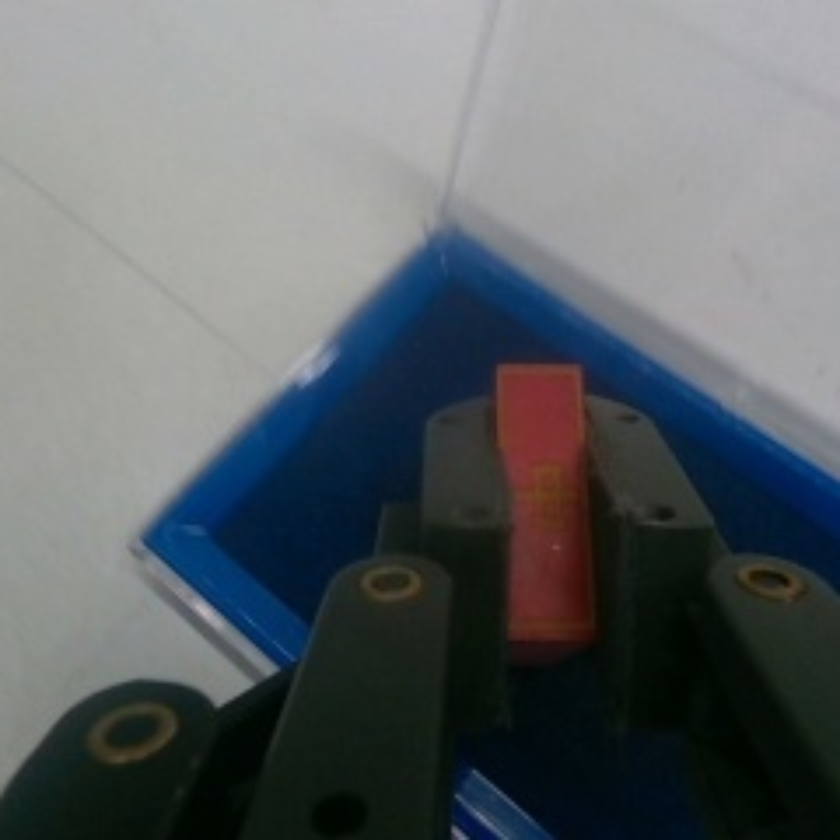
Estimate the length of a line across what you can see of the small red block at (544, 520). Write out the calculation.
Actual span: about 3.6 cm
Edges: (538, 364), (551, 657)
Apparent span = sqrt((551 - 538)^2 + (657 - 364)^2) = 293 px
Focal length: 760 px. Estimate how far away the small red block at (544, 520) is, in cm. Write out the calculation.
Distance from the camera = focal length * actual span / apparent span = 760 * 3.6 / 293 = 9.3 cm
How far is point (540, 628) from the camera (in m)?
0.086
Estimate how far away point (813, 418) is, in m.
0.153
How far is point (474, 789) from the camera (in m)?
0.113
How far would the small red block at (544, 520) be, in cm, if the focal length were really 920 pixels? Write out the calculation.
Distance from the camera = focal length * actual span / apparent span = 920 * 3.6 / 293 = 11.3 cm
